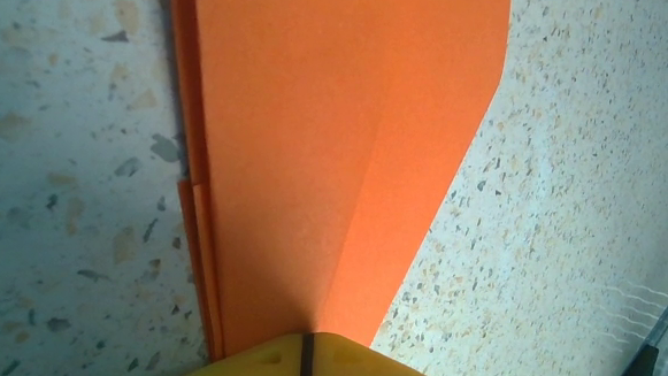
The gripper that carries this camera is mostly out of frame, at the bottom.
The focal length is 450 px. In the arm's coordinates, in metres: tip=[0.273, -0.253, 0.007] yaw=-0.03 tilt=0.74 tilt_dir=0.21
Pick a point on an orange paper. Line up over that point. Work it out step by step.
Orange paper: pixel (342, 41)
Going straight down, the gripper lands at: (299, 353)
Gap right in the image ≈ 0.010 m
Gap up in the image ≈ 0.062 m
Image right, in the arm's axes = (cos(yaw), sin(yaw)) = (cos(-0.03), sin(-0.03)) = (1.000, -0.030)
Image up, in the arm's axes = (-sin(yaw), cos(yaw)) = (0.030, 1.000)
Move = gap right × image right + gap up × image up = 0.010 × (1.000, -0.030) + 0.062 × (0.030, 1.000) = (0.012, 0.062) m
Target = tip + move = (0.273, -0.253) + (0.012, 0.062) = (0.285, -0.191) m
Distance to move = √(0.012² + 0.062²) = 0.063 m
Lined up to begin with (within 0.02 m)? 0.063 ≥ 0.02, so no
